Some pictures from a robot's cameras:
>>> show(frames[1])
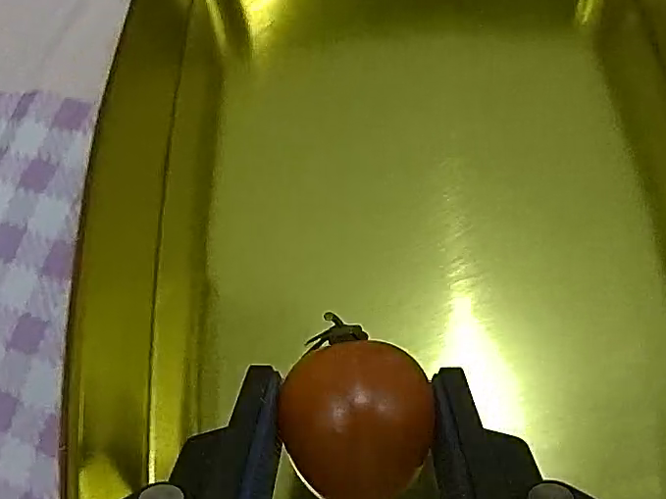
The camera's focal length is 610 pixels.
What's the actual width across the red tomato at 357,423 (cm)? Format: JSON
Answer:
{"answer_cm": 3.0}
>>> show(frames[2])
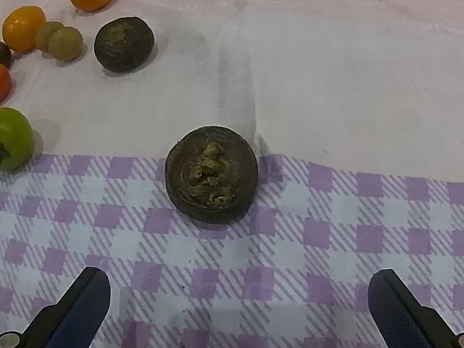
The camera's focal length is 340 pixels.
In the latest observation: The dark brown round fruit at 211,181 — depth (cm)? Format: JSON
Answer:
{"answer_cm": 13.4}
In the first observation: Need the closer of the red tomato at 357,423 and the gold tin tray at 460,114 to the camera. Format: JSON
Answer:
{"answer": "red tomato"}
